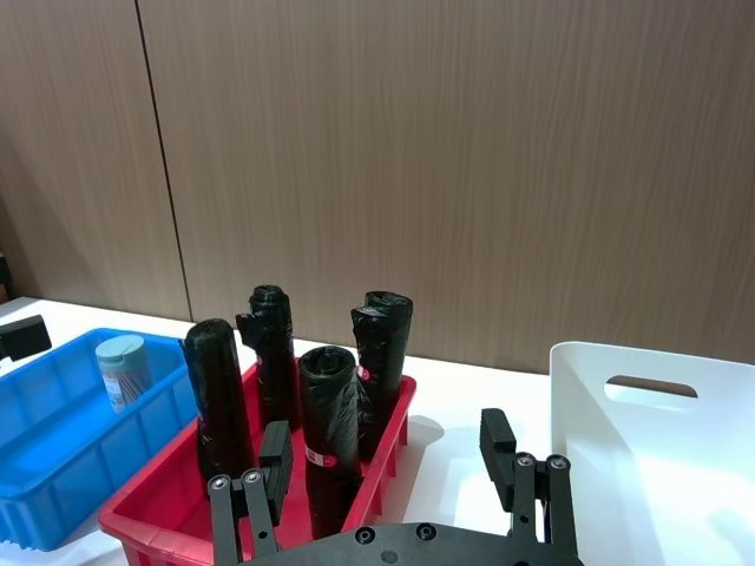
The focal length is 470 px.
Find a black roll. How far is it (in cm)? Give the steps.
Pixel: (326, 368)
Endpoints: (306, 443), (356, 440)
Apparent size = √((356 - 306)² + (443 - 440)²) = 50 px
Real size ≈ 3.7 cm
Distance = focal length · real size / apparent size = 470 · 3.7 / 50 = 34.8 cm
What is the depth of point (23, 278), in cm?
85.0
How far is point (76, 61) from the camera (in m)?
0.65
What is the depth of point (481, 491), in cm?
43.7
